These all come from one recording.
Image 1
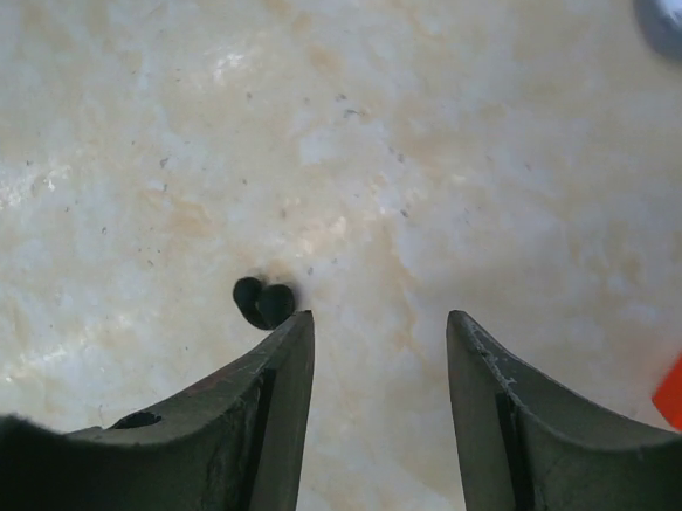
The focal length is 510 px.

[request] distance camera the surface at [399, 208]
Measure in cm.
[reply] 20.2
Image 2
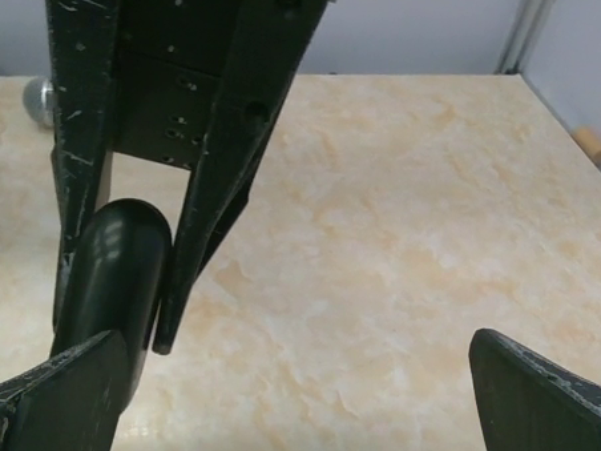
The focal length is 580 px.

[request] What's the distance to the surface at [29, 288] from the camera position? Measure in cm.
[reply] 46.3
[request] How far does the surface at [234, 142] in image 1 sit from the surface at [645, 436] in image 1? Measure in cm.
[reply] 19.7
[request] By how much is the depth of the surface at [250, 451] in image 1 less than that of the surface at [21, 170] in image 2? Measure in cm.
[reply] 48.0
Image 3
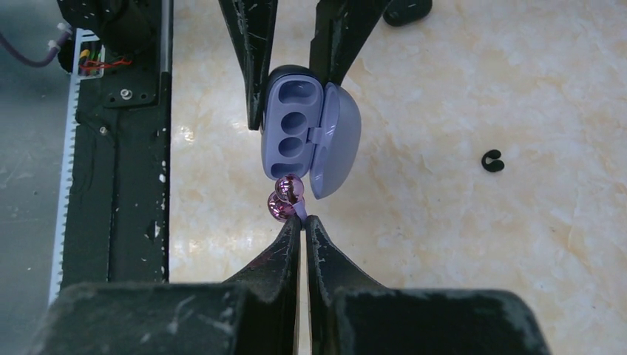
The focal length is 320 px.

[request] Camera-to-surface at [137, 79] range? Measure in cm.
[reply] 40.8
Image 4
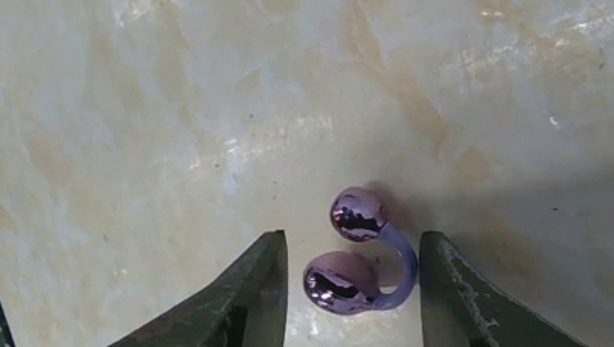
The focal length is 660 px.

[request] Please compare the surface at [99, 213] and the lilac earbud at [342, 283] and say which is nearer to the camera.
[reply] lilac earbud at [342, 283]
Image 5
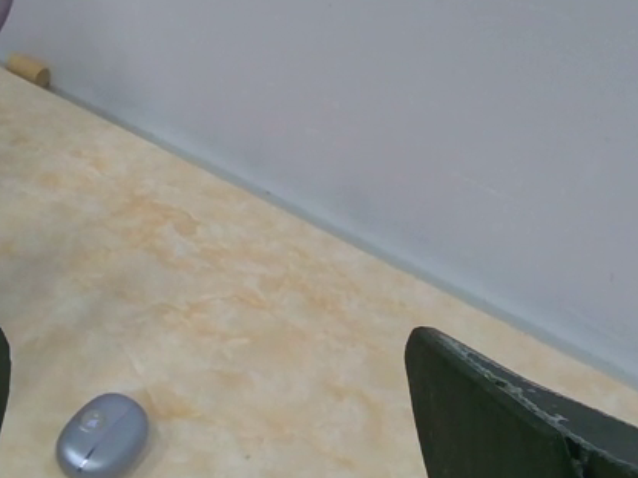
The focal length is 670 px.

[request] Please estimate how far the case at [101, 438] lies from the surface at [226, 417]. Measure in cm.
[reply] 9.5
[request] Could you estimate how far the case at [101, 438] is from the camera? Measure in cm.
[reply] 39.2
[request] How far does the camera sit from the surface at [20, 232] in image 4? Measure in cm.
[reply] 29.0
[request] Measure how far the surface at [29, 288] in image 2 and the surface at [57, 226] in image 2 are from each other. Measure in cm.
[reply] 7.1
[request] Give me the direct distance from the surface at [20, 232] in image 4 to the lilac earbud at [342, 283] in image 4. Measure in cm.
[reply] 18.6
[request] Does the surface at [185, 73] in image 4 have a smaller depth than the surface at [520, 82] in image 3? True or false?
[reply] true
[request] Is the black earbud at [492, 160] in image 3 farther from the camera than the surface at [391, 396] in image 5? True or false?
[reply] false
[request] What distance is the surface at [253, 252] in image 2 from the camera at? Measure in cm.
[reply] 52.0
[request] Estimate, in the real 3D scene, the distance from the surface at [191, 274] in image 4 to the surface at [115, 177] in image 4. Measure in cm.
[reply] 4.5
